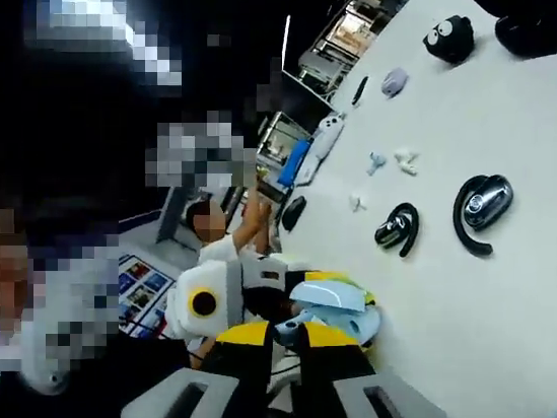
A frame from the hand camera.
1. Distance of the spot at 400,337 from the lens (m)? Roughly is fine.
0.09 meters
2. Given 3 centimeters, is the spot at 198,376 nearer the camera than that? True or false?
false
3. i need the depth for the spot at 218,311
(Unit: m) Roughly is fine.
0.17 meters
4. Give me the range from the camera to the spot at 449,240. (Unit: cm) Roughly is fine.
9 centimeters
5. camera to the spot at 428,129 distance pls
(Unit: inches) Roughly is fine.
6 inches
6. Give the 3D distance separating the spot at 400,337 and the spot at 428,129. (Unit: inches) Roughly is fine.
7 inches
